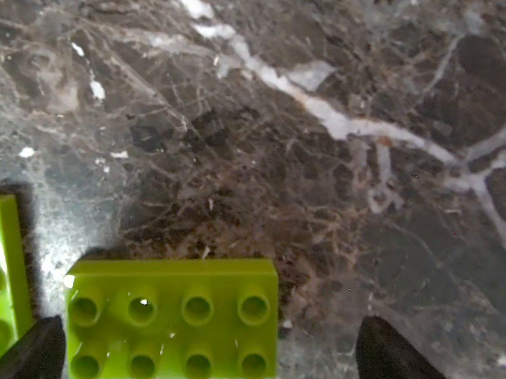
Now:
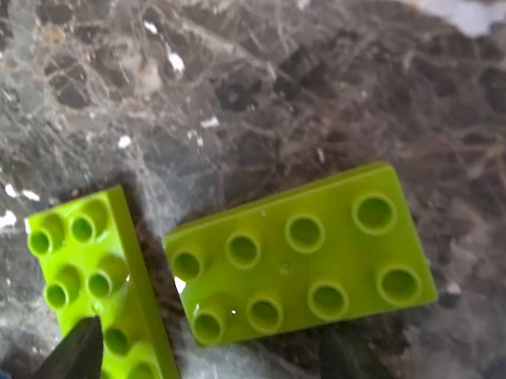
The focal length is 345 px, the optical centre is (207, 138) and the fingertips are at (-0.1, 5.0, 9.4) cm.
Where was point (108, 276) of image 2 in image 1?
out of view
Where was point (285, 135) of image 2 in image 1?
[185, 180]
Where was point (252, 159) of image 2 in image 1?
[152, 195]
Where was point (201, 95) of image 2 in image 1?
[116, 128]
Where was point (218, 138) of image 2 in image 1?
[125, 170]
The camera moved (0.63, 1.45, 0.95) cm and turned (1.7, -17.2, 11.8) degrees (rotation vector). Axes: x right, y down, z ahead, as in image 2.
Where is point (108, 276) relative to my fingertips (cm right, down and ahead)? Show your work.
In image 1: out of view, so can't triangulate
Depth by eye ≈ 10.0 cm
Right of the camera ≈ -2.9 cm
Down from the camera ≈ 3.7 cm
From the fingertips = (right, down, depth) − fingertips = (-2.9, 3.7, 10.0) − (-0.1, 5.0, 9.4) = (-2.8, -1.3, 0.6) cm
Between the fingers? maybe
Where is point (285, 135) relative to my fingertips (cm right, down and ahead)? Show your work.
In image 1: (185, 180)
Lens distortion: small
Without the rotation = (185, 180) rotated by (-1.7, 17.2, -11.8) degrees = (300, 185)
Shift in y = 185 − 135 = 50 px
Pixels from centre = 185 − 138 = 47 px
Depth = (focal length × move down − pixels from centre × move ahead) / shift = (345 × 1.45 − 47 × 0.95) / 50 = (500.25 − 44.65) / 50 = 455.6 / 50 = 9.1 cm
Right of the camera = (x − centre x) × depth / focal length = (285 − 207) × 9.1 / 345 = 2.1 cm
Down from the camera = (y − centre y) × depth / focal length = (135 − 138) × 9.1 / 345 = -0.1 cm
From the fingertips = (right, down, depth) − fingertips = (2.1, -0.1, 9.1) − (-0.1, 5.0, 9.4) = (2.2, -5.1, -0.3) cm
Between the fingers? no
